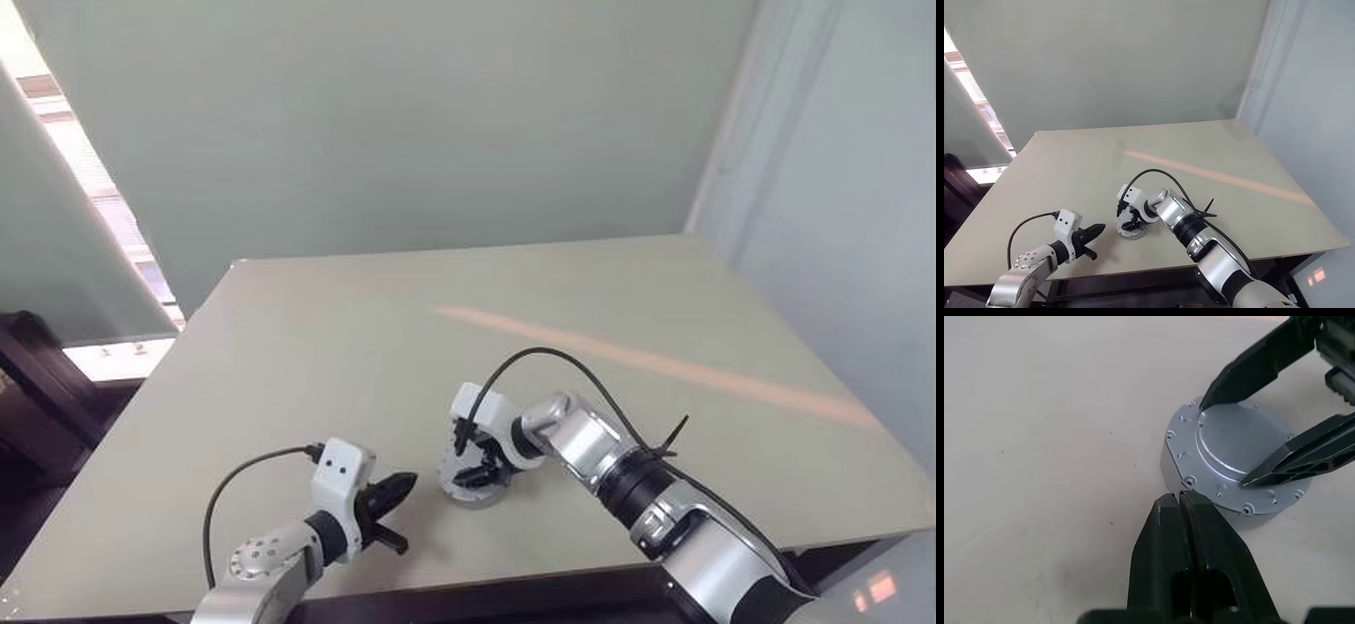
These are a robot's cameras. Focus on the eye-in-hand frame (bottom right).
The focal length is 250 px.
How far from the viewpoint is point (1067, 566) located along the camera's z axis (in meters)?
0.128

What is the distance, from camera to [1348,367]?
12.7 cm

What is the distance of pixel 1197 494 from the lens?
91 mm

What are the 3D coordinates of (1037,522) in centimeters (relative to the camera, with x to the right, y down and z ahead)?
(-6.2, 2.8, 14.0)

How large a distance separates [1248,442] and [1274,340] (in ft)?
0.197

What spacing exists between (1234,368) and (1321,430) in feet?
0.212

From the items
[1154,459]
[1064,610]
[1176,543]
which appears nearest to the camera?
[1176,543]

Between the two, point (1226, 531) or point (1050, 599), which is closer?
point (1226, 531)

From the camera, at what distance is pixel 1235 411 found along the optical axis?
166 mm

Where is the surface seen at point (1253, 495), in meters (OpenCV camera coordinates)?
(0.056, 0.012, 0.135)

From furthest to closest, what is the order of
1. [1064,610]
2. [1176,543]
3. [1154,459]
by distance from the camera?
1. [1154,459]
2. [1064,610]
3. [1176,543]

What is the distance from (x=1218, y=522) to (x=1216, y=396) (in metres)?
0.112

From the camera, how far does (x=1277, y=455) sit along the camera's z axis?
119mm

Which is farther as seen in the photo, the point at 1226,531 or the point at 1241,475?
the point at 1241,475

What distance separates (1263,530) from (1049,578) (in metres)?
0.124

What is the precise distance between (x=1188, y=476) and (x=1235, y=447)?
35 mm

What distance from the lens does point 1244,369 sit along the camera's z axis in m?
0.150

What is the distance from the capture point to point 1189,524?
74 mm

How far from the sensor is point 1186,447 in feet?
0.493

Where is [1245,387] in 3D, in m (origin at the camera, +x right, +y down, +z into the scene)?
(0.060, -0.053, 0.157)

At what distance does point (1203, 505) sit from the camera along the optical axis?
8.0cm

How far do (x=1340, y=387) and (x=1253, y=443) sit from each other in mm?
54
